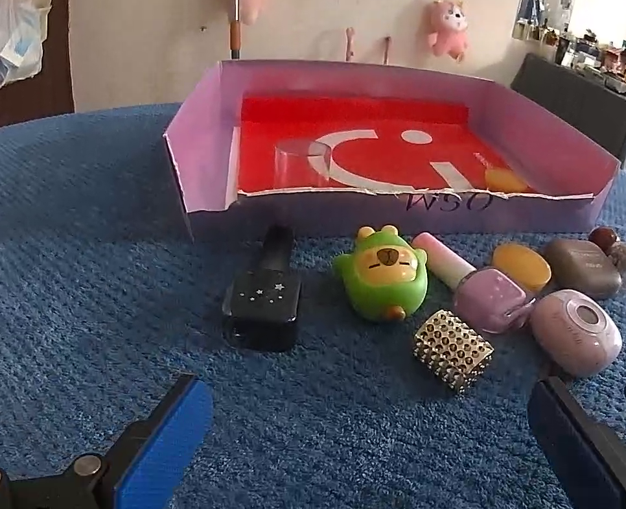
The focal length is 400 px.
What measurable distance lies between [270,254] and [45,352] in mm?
129

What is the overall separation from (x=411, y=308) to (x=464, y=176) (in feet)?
0.654

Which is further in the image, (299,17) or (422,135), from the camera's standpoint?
(299,17)

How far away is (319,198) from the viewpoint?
0.214 metres

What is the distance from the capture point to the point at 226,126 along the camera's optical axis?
1.263 feet

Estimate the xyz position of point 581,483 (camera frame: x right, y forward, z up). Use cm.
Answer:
(5.8, 6.3, -5.1)

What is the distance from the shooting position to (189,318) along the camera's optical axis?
0.187 m

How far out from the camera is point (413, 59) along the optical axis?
1369 millimetres

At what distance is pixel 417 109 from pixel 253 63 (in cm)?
18.3

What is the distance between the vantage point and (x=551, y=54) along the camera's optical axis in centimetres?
131.4

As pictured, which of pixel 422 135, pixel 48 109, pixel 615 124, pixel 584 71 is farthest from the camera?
pixel 584 71

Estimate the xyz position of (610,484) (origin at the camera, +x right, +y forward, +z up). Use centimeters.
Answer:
(5.7, 5.2, -4.6)

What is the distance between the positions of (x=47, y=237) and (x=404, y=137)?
1.099ft

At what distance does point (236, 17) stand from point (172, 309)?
1225 millimetres

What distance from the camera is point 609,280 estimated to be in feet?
0.664

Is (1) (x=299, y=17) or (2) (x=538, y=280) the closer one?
(2) (x=538, y=280)

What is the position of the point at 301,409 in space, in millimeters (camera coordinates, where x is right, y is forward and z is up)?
(-6, 151, -61)

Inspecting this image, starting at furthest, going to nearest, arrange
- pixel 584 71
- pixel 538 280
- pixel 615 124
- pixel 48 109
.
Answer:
pixel 584 71
pixel 48 109
pixel 615 124
pixel 538 280

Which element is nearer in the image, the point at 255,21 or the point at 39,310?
the point at 39,310

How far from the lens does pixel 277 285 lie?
0.181 meters

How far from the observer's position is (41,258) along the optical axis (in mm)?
214

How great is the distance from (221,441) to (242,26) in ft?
4.603

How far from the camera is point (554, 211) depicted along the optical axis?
24.7cm
